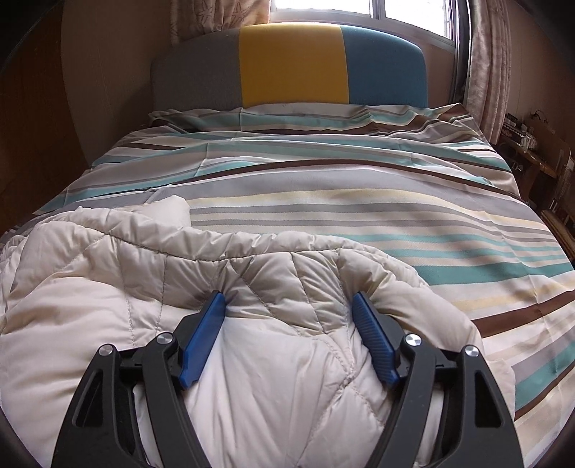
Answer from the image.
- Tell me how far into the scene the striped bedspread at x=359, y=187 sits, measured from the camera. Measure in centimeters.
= 21.0
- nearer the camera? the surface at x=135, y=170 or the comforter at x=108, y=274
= comforter at x=108, y=274
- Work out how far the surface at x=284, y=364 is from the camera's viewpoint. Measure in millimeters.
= 84
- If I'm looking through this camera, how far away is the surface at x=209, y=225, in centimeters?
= 19.2
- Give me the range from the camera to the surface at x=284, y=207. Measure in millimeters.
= 203
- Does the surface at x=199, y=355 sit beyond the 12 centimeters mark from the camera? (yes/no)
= no
